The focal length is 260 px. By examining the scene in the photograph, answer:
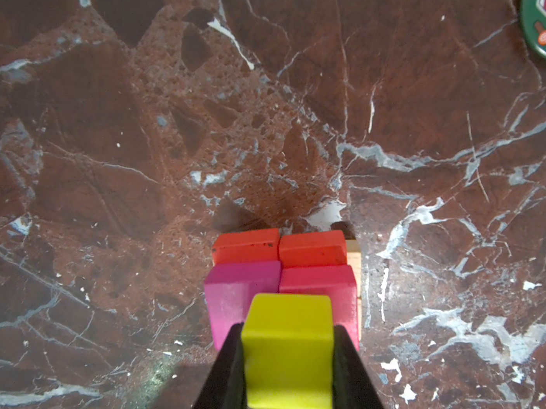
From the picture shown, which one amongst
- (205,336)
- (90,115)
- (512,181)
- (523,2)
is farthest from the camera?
(205,336)

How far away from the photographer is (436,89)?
11.4 centimetres

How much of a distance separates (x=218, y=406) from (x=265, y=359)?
0.072 ft

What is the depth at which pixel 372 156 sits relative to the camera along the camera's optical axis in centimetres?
12.7

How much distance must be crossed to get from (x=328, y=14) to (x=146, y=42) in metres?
0.086

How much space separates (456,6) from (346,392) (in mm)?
145

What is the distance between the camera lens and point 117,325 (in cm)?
17.6

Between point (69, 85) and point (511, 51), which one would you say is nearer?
point (511, 51)

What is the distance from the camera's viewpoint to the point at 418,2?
10.6 cm

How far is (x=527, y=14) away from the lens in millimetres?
97

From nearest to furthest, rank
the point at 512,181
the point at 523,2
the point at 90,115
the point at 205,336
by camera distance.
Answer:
the point at 523,2
the point at 512,181
the point at 90,115
the point at 205,336

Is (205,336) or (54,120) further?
(205,336)

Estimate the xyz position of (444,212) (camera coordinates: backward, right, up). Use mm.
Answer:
(-130, 90, -4)

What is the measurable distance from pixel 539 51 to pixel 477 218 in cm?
7.5

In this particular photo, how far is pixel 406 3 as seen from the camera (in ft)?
0.350

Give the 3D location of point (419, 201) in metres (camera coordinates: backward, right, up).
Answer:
(-0.130, 0.077, 0.002)

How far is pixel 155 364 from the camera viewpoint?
0.596 feet

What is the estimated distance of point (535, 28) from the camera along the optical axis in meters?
0.097

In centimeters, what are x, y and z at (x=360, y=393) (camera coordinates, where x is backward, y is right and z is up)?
(-6.4, 2.2, -4.3)

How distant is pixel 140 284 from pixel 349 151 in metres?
0.140

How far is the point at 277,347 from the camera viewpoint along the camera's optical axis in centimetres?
8.3

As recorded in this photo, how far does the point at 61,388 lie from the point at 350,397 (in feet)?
0.726

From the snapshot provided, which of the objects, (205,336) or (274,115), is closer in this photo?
(274,115)
